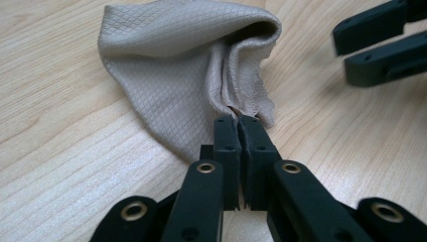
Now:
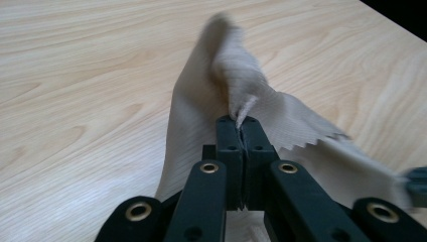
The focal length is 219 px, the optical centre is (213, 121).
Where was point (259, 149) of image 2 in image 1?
on the gripper
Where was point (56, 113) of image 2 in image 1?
out of view
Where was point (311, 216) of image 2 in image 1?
on the gripper
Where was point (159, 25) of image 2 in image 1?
out of view
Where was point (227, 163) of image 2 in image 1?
on the gripper
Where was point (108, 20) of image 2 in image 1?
out of view
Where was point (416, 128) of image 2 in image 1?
[331, 19]
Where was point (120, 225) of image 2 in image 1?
on the gripper
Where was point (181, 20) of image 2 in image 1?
out of view
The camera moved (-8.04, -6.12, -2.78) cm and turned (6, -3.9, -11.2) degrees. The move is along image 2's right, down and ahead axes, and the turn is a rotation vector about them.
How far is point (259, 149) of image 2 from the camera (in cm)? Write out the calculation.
In image 1: it moves with the camera, so can't triangulate
Depth by eye ≈ 8.1 cm
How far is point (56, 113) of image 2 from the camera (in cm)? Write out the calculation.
In image 1: out of view, so can't triangulate
Depth by eye ≈ 18.3 cm
